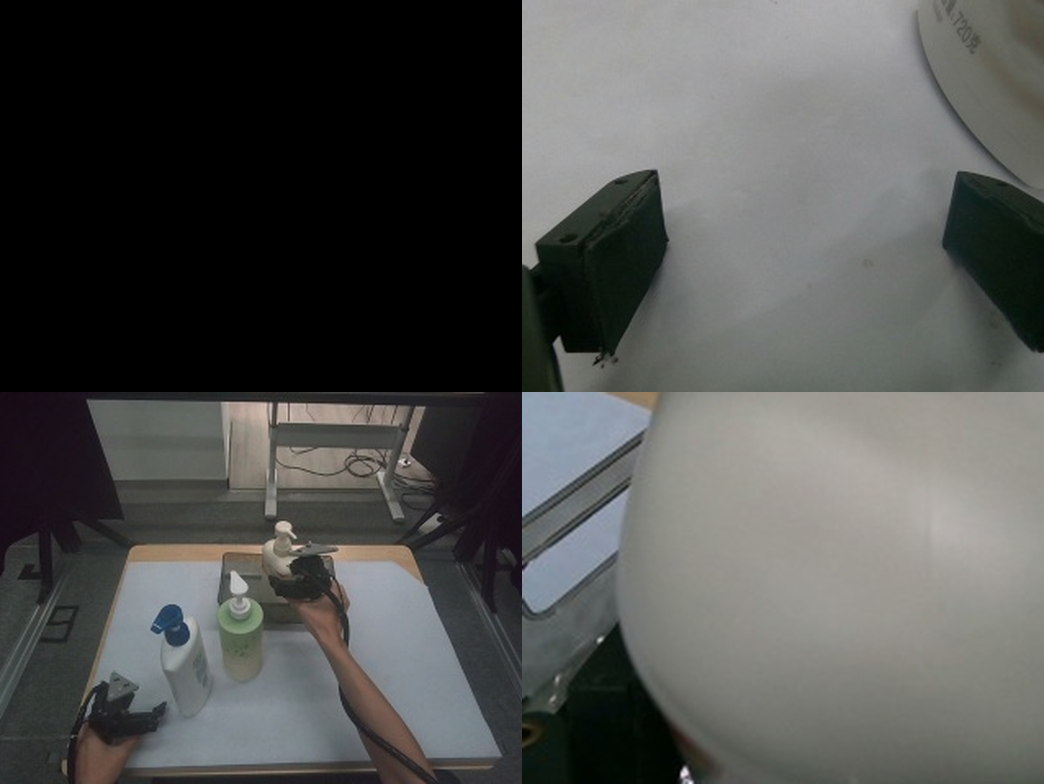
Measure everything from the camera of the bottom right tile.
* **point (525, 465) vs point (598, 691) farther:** point (525, 465)
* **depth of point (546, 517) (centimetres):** 20.5
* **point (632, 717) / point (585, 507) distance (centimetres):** 16.1
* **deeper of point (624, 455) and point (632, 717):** point (624, 455)
